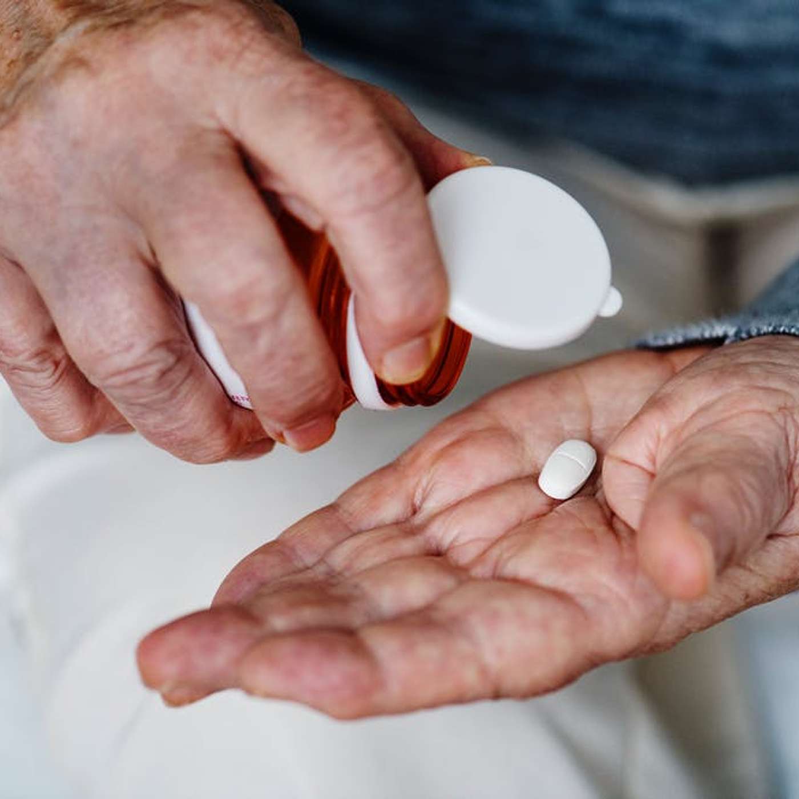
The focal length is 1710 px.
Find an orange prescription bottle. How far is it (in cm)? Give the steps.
Location: (489, 278)
Endpoints: (208, 361), (601, 239)
Size in pixels = √((601 - 208)² + (361 - 239)²) = 412 px
Real size ≈ 7.8 cm
Distance = focal length × real size / size in pixels = 1710 × 7.8 / 412 = 32.4 cm
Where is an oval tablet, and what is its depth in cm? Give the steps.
Location: (567, 469)
Endpoints: (547, 495), (589, 443)
Size in pixels = √((589 - 547)² + (495 - 443)²) = 67 px
Real size ≈ 1.3 cm
Distance = focal length × real size / size in pixels = 1710 × 1.3 / 67 = 33.2 cm
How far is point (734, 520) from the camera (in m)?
0.287
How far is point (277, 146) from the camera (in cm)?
30.0
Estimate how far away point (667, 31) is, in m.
0.442
